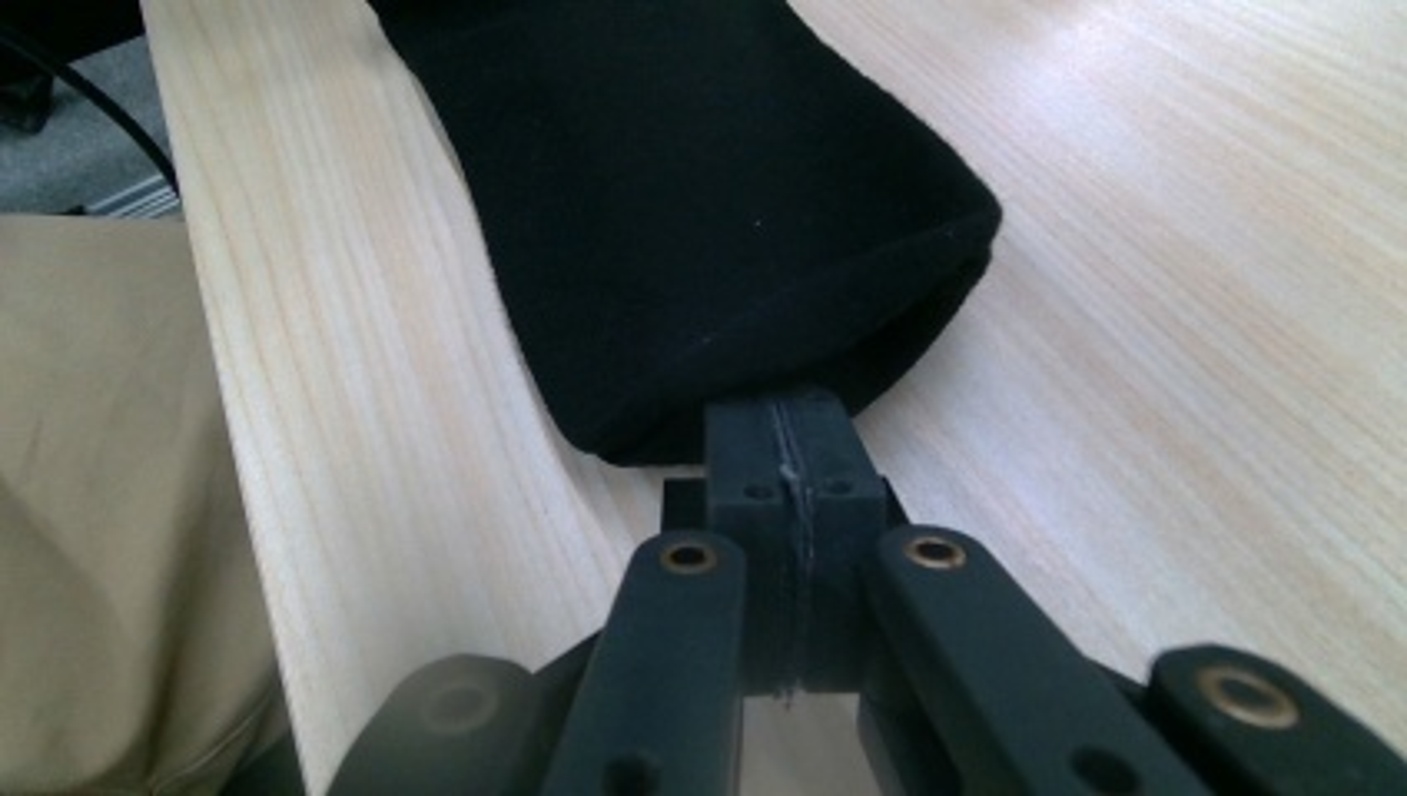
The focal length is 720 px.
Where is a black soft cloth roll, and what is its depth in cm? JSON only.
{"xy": [741, 223], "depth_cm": 12.3}
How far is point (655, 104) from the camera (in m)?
0.151
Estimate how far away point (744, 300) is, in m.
0.110
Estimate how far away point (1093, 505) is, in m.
0.106
